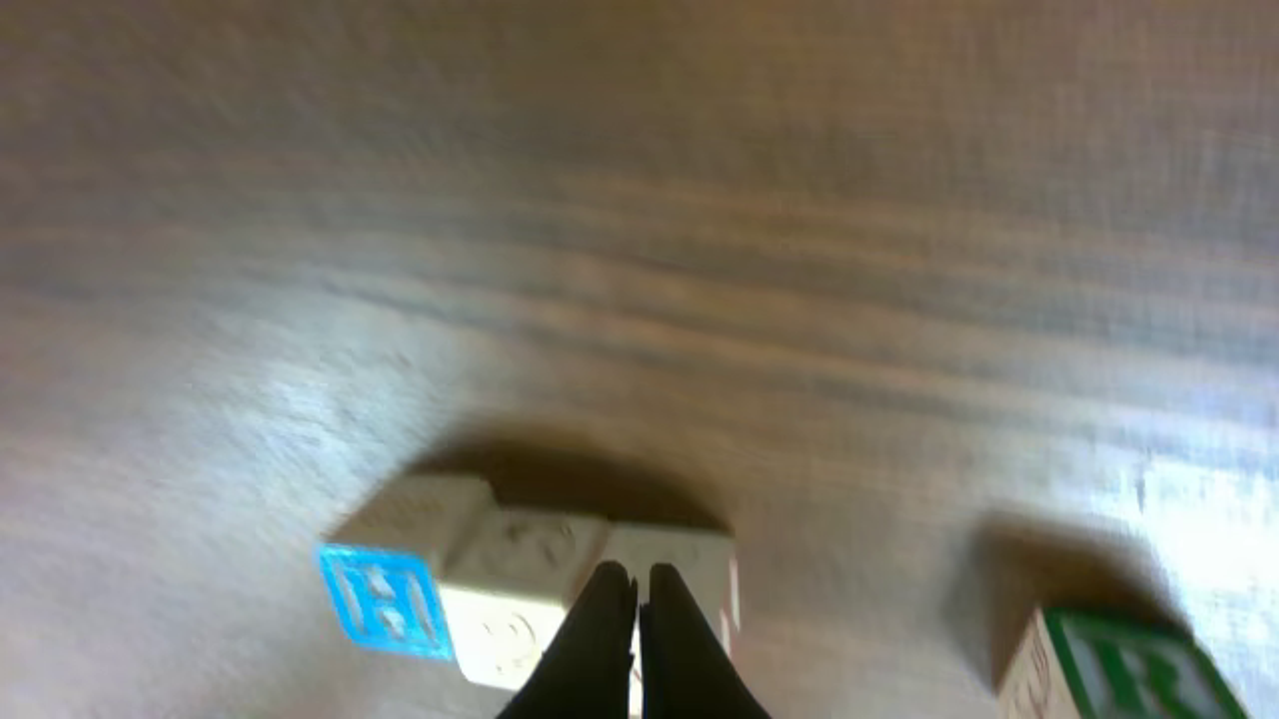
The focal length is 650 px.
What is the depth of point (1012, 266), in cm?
11.0
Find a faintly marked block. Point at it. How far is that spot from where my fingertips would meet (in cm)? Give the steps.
Where the fingertips would meet: pixel (632, 595), depth: about 9.5 cm
Faintly marked block: pixel (512, 580), depth: about 13.6 cm
Ahead = object depth - fingertip depth = 13.6 - 9.5 = 4.1 cm
Right of the fingertips: about -2.5 cm
Down from the fingertips: about 1.2 cm
Straight-line distance = sqrt(ahead^2 + right^2 + down^2) = sqrt(4.1^2 + (-2.5)^2 + 1.2^2) = 4.9 cm
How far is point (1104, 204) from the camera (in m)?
0.103
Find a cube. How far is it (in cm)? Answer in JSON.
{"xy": [1100, 668], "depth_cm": 11.7}
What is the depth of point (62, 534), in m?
0.233
